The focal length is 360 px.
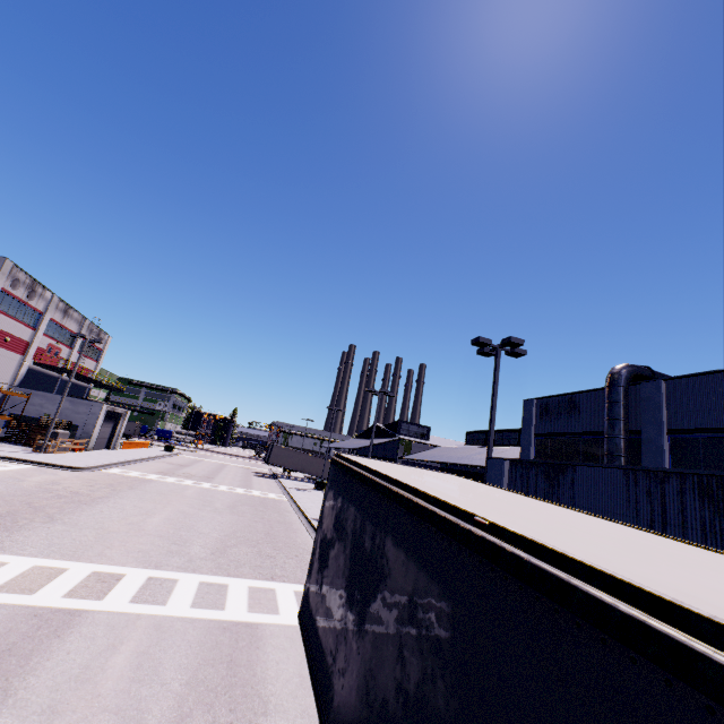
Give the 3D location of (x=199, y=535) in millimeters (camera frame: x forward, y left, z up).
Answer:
(15367, 6891, -7371)

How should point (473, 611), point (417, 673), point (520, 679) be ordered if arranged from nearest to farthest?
point (520, 679), point (473, 611), point (417, 673)

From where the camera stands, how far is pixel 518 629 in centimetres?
186

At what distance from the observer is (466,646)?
218cm

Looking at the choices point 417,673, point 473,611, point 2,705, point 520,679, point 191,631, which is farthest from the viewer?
point 191,631

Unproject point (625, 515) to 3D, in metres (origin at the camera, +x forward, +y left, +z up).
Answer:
(8.97, -6.52, -3.80)

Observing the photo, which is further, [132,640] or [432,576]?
[132,640]

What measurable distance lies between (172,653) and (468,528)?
25.7ft

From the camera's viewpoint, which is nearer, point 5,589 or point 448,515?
point 448,515

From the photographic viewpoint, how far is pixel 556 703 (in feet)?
5.17

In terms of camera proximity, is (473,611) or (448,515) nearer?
(473,611)

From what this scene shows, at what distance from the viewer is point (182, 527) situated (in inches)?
634

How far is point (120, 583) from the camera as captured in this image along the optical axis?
9.58 metres

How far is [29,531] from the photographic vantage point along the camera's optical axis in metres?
12.1

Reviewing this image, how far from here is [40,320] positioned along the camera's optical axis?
3719 centimetres

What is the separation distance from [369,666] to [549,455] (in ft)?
72.4

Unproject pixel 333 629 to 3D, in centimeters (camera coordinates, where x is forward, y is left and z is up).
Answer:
(447, 36, -330)

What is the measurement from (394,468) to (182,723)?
4.90 meters

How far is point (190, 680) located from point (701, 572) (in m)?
7.89

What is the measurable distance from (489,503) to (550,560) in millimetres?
1646

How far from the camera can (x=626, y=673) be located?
1351 mm

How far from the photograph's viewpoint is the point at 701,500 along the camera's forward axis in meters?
7.57

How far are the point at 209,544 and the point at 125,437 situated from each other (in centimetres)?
7414
